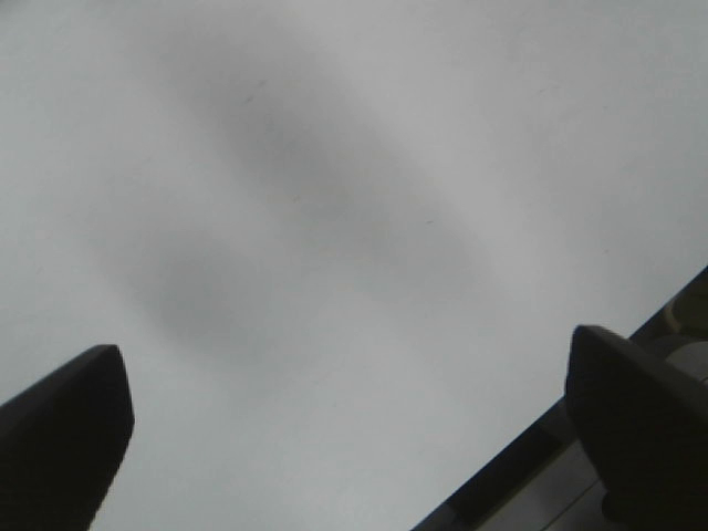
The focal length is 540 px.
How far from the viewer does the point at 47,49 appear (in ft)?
0.805

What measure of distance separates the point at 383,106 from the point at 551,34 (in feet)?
0.319

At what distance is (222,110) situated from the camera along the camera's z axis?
257 millimetres

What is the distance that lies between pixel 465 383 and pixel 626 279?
0.102 metres

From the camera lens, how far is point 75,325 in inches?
9.61

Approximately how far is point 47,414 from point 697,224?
314 millimetres

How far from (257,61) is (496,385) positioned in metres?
0.197

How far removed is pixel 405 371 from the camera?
0.878 ft

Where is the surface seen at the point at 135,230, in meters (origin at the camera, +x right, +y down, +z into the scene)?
(-0.098, -0.005, 0.249)

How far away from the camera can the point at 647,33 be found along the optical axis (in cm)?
29.2

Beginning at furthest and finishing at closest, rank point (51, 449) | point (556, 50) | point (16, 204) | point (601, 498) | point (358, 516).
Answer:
point (601, 498) → point (556, 50) → point (358, 516) → point (16, 204) → point (51, 449)

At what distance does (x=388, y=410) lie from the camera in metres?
0.266

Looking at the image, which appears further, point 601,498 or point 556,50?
point 601,498

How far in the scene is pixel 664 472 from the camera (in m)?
0.090

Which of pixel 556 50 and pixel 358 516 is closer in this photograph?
pixel 358 516

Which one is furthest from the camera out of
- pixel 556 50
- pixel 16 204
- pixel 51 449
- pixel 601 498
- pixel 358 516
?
pixel 601 498

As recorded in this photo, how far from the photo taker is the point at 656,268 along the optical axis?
29.1cm

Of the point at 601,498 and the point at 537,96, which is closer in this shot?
the point at 537,96

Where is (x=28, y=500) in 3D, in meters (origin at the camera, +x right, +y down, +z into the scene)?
(-0.050, 0.040, 0.085)

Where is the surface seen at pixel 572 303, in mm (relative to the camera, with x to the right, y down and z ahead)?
(113, 32, 282)

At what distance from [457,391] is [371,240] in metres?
0.086

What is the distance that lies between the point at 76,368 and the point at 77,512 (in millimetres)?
25

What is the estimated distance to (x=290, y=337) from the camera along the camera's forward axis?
259mm
